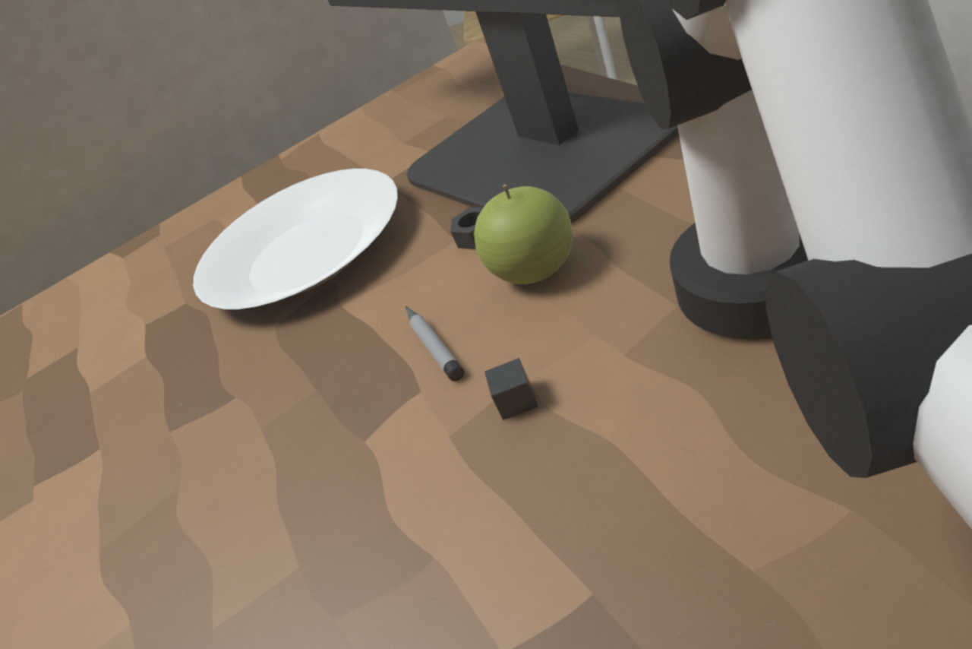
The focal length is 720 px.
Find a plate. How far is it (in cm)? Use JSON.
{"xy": [295, 239], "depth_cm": 67.1}
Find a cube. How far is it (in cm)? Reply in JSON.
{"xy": [510, 389], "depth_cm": 40.6}
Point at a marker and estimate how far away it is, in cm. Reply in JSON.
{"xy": [435, 346], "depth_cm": 47.4}
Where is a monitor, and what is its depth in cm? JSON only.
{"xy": [538, 115], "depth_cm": 61.2}
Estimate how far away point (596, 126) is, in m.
0.621
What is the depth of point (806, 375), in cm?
23.7
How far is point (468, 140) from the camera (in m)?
0.686
